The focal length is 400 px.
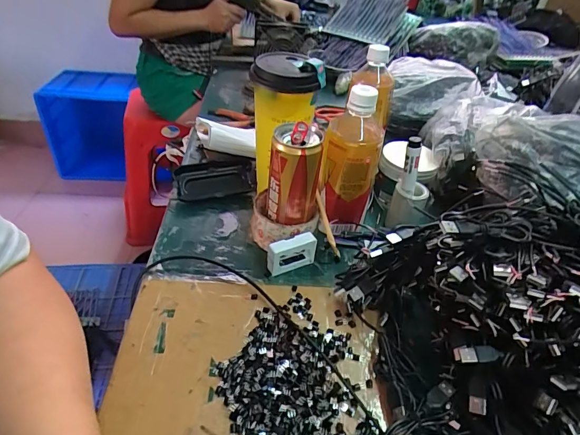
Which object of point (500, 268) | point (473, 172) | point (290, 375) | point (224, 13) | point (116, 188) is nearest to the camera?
point (500, 268)

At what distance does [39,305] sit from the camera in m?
0.31

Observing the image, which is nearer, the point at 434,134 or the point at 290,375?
the point at 290,375

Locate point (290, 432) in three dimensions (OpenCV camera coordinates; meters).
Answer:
(0.001, 0.171, 0.318)

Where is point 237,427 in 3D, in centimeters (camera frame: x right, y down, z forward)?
(-4.3, 17.2, 32.5)

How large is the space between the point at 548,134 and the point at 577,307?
0.821ft

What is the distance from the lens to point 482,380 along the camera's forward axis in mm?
333

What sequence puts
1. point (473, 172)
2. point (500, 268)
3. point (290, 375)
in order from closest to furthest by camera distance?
1. point (500, 268)
2. point (290, 375)
3. point (473, 172)

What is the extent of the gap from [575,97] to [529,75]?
0.654ft

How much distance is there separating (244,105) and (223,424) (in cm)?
61.8

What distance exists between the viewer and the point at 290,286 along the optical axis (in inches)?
17.47

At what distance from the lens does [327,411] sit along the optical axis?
0.34 m

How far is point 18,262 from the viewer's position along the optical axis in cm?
32.7

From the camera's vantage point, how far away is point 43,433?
0.754 ft

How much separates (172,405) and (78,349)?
0.297 feet

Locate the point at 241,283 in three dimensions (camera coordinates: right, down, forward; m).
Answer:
(-0.054, 0.074, 0.443)

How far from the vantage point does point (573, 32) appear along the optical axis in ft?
4.66

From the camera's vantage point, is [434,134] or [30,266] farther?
[434,134]

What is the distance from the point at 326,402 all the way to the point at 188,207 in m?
0.31

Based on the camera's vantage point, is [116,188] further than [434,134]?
Yes

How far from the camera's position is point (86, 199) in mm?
1592

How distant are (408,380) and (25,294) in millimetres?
331

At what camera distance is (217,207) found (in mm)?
542
